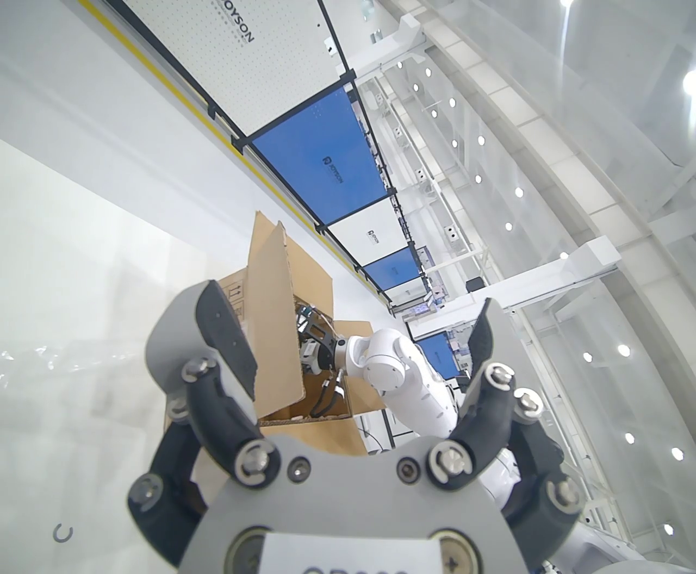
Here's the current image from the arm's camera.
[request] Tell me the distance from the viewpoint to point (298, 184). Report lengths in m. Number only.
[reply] 2.8
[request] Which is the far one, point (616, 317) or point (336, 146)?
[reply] point (616, 317)
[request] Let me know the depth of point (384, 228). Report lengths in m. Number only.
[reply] 3.8
